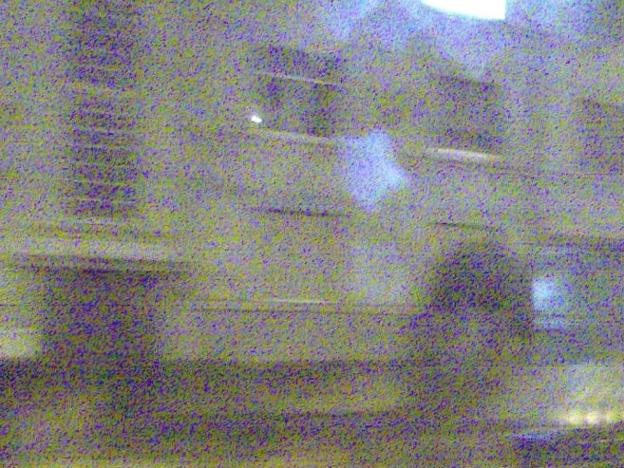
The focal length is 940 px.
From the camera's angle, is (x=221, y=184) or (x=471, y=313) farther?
(x=221, y=184)

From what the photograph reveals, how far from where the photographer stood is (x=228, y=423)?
10968mm

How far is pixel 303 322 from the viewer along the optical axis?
18.5 metres

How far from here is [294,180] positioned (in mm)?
18773

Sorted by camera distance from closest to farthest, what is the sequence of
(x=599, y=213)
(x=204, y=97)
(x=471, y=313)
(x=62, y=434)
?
(x=62, y=434)
(x=471, y=313)
(x=204, y=97)
(x=599, y=213)

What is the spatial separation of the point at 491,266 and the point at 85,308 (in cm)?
799

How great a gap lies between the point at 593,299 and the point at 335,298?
28.5 feet

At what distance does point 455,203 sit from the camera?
64.6 ft

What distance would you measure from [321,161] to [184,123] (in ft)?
8.36

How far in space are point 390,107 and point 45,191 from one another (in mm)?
6482

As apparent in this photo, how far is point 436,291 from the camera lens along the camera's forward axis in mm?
13450

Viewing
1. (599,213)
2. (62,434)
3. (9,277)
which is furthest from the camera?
(599,213)

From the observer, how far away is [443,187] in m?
19.6

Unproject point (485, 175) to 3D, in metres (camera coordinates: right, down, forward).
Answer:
(3.67, -1.25, 19.95)

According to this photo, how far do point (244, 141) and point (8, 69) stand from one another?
12.8 ft

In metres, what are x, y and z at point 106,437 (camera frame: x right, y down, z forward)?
(-2.07, 2.06, 10.51)

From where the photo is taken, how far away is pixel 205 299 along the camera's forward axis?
18045 millimetres

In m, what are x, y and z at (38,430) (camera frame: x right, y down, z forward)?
(-2.68, 1.95, 10.40)

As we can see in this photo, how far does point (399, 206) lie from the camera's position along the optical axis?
19.4 meters

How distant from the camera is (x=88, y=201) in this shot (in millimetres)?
18117

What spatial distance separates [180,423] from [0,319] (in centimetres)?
714

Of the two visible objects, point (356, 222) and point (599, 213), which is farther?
point (599, 213)
